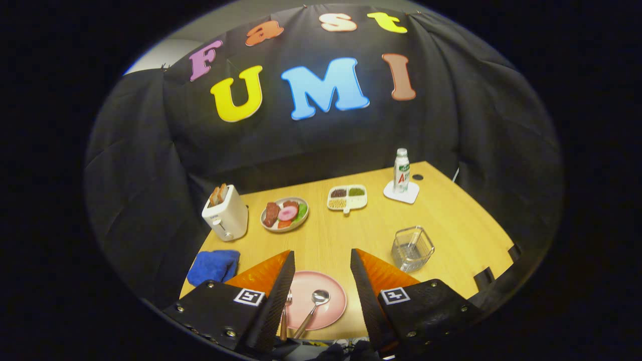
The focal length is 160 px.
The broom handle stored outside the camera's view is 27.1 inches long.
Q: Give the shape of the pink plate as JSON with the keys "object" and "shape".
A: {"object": "pink plate", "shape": "round"}
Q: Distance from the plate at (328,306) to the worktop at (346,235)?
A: Around 23.6 centimeters, point to point.
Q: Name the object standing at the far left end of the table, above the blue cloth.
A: It is a white toaster with slices of bread sticking out of the top.
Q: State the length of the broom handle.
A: 27.1 inches
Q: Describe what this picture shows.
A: A gripper with orange and black fingers reaches over a wooden table set with a toaster, plates of food, a bottle, a clear container and spoons, in front of a black curtain with colourful letters.
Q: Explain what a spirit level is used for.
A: A spirit level is used to check whether a surface is perfectly horizontal or vertical.
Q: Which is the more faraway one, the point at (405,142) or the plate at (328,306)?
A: The point at (405,142) is further.
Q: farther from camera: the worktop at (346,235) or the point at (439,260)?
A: The worktop at (346,235) is farther.
